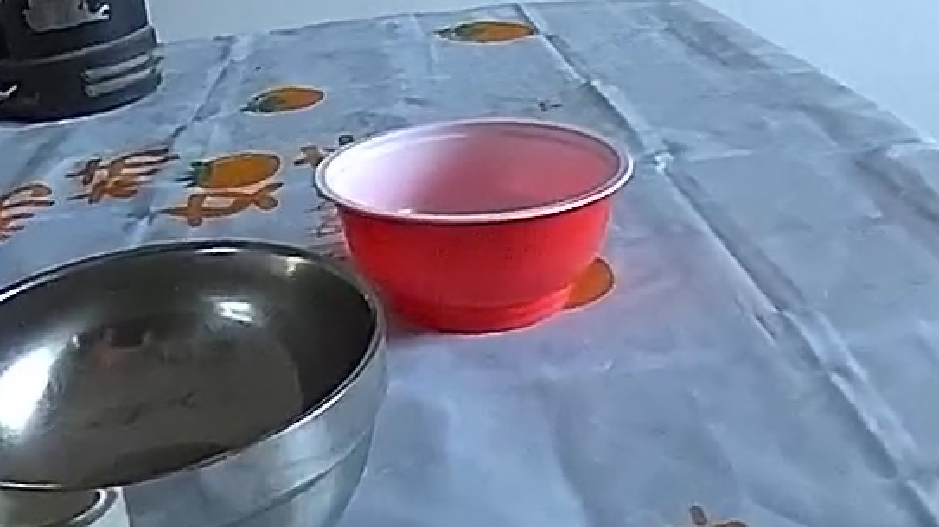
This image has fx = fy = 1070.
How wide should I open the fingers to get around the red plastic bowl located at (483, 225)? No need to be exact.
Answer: 9 cm
